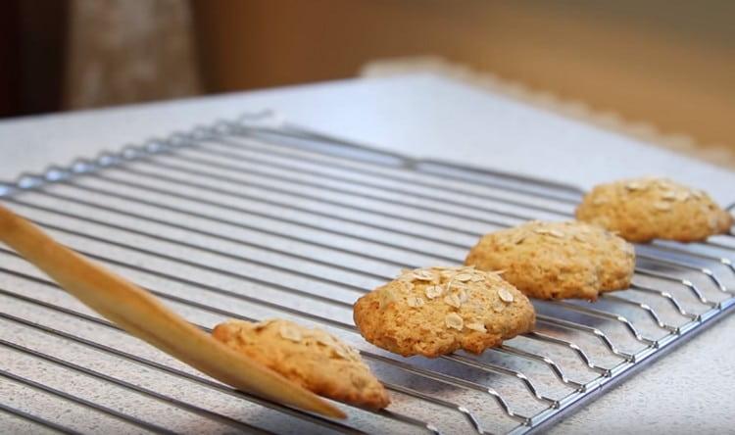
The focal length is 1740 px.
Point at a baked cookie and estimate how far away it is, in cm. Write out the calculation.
Location: (443, 313)
Edge pixels: (355, 316), (531, 307)
Apparent span = √((531 - 355)² + (316 - 307)²) = 176 px
Physical span ≈ 6.7 cm
Depth = focal length × physical span / apparent span = 1740 × 6.7 / 176 = 66.2 cm
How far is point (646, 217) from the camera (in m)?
0.790
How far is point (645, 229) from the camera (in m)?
0.788
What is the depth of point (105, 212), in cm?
85.9
